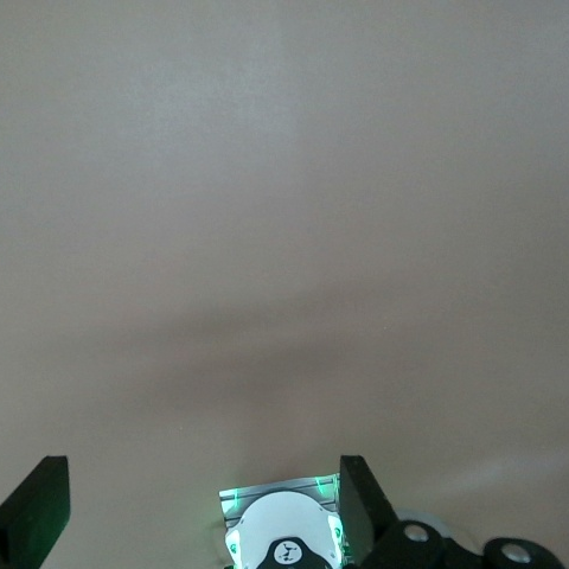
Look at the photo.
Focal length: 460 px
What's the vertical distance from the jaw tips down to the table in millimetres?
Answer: 481 mm
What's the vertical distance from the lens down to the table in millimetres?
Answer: 627 mm
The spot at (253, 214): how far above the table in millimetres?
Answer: 0 mm
